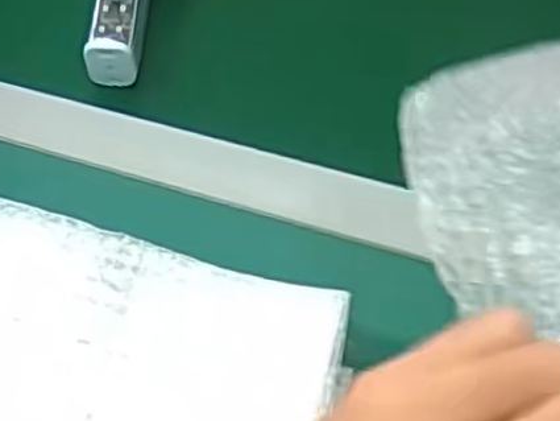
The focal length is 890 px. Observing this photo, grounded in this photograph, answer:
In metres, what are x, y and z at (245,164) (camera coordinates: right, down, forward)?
(-0.021, -0.028, 0.535)

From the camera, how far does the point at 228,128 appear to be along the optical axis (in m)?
0.86

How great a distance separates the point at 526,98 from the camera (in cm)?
36.7

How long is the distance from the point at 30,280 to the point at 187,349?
82mm

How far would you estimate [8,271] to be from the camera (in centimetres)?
42.1

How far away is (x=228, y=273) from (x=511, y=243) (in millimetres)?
145

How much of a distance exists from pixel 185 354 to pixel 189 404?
0.02 meters

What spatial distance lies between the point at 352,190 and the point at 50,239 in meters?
0.18

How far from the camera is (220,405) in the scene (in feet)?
1.31

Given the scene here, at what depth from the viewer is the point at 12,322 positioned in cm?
40.9

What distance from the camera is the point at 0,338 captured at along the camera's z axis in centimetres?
40.5

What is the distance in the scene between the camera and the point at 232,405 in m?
0.40

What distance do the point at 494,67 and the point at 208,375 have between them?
182mm

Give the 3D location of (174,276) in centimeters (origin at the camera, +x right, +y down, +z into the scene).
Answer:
(-5.1, 3.1, 42.4)

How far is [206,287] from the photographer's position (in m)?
0.42

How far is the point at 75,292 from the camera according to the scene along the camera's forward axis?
41.6 cm

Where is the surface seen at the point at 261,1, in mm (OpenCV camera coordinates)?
(-18, -190, 812)
